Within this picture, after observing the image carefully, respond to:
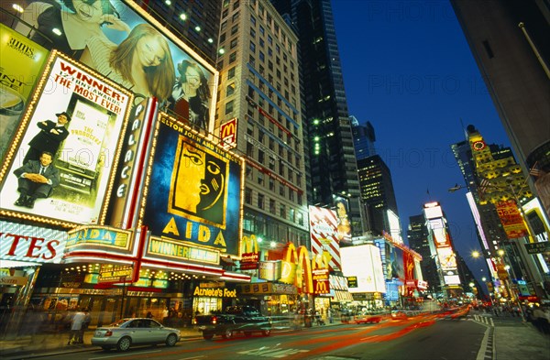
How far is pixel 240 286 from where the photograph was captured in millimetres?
32938

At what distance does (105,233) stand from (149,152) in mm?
8881

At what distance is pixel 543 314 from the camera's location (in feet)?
50.3

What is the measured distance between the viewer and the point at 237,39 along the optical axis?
48.8 m

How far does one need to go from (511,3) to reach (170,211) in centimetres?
4024

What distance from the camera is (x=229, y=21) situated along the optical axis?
2089 inches

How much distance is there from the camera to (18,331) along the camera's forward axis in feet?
48.0

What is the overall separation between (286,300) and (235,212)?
15855 mm

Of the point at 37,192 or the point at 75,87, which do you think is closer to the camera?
the point at 37,192

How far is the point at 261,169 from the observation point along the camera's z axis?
1620 inches

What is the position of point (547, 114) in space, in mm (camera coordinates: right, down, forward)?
(24246, -5868, 25391)

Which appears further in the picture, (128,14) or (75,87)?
(128,14)

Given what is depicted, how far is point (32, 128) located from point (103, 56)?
12.6m

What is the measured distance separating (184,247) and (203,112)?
20230mm

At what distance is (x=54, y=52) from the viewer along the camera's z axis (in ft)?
75.5

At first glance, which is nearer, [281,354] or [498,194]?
[281,354]

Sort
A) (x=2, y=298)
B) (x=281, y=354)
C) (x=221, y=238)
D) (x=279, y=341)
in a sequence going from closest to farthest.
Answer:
(x=281, y=354), (x=279, y=341), (x=2, y=298), (x=221, y=238)

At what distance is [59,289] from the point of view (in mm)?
22719

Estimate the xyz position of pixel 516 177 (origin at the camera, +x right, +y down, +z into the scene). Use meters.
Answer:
(38.22, -0.44, 45.19)

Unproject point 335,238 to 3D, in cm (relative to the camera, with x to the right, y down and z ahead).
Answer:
(1175, 1148, 5591)

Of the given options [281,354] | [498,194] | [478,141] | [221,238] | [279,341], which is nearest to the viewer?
[281,354]

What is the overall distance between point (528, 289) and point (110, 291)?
2537 inches

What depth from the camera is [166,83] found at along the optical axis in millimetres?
34094
